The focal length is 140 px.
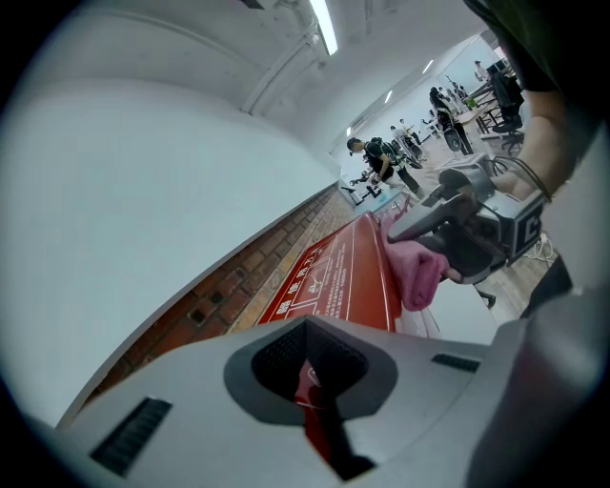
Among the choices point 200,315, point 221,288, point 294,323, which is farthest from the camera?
point 221,288

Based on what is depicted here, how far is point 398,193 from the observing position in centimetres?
171.2

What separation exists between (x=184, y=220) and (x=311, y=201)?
3.806 ft

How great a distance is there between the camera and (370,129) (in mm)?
3264

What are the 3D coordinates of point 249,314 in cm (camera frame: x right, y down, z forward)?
(-17.1, 21.9, 41.6)

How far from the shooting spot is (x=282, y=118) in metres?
2.130

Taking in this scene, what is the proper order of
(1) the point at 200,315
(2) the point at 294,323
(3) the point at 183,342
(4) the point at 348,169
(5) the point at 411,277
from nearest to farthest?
1. (2) the point at 294,323
2. (5) the point at 411,277
3. (3) the point at 183,342
4. (1) the point at 200,315
5. (4) the point at 348,169

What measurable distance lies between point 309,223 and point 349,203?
2074mm

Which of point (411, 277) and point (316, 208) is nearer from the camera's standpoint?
point (411, 277)

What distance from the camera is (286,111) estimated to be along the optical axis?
2.072 m

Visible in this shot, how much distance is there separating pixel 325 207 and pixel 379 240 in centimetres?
142.3

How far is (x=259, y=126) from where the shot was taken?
1.221 metres

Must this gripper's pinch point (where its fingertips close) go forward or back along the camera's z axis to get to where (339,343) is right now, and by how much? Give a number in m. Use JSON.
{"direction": "back", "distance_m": 0.040}

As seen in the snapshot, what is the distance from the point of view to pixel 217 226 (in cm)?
34.9

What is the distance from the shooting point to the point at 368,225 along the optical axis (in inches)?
8.71

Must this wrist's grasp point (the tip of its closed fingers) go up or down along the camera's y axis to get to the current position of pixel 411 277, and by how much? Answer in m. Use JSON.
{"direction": "up", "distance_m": 0.022}

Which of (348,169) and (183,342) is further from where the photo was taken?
(348,169)

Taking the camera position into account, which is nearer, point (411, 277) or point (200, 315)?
point (411, 277)

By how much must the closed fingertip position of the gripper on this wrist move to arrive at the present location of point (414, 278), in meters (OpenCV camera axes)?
(0.098, -0.021, 0.006)

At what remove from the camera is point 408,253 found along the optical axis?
125 mm

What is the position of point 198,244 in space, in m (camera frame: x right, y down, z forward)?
(-0.238, -0.002, 0.288)

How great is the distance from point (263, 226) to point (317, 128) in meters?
3.172

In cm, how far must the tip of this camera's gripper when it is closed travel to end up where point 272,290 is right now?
45.2

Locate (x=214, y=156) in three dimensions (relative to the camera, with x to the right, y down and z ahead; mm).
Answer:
(-367, -370, 490)

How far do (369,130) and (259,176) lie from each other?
4530mm

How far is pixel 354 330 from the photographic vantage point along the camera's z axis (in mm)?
77

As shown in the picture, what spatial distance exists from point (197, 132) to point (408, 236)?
89.1cm
